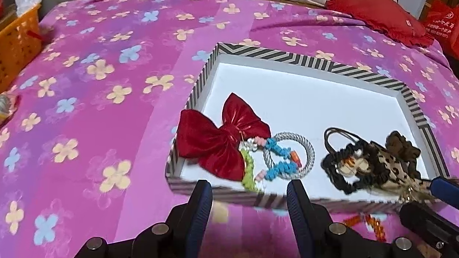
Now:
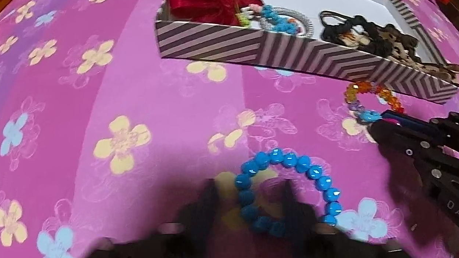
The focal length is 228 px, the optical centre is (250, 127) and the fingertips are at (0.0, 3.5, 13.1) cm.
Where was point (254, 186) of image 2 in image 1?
out of view
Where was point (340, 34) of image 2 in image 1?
[341, 160]
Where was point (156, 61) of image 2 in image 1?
[168, 196]
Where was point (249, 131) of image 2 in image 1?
out of view
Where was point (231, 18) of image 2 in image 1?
[236, 154]
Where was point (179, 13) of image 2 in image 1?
[187, 156]
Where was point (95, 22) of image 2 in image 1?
[113, 130]
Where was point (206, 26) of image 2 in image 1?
[210, 184]
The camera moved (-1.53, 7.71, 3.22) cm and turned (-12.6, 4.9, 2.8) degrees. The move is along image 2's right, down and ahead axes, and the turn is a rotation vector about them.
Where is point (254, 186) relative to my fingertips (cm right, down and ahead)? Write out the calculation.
Same point in image 1: out of view, so can't triangulate
Estimated depth ≈ 13.1 cm
Right of the camera = (x − centre x) × depth ÷ focal length = (254 − 250) × 13.1 ÷ 228 = 0.2 cm
Down from the camera = (y − centre y) × depth ÷ focal length = (186 − 127) × 13.1 ÷ 228 = 3.4 cm
From the fingertips = (right, down, depth) − fingertips = (0.2, 3.4, 13.1) − (0.0, 3.5, 13.1) = (0.2, -0.1, 0.0) cm
Between the fingers? yes
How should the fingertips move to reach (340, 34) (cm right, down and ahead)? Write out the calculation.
Same point in image 1: (341, 160)
Lens distortion: too large to triangulate
Estimated depth ≈ 21.1 cm
Right of the camera ≈ 9.5 cm
Down from the camera ≈ -9.8 cm
From the fingertips = (right, down, depth) − fingertips = (9.5, -9.8, 21.1) − (0.0, 3.5, 13.1) = (9.5, -13.3, 8.0) cm
Between the fingers? no
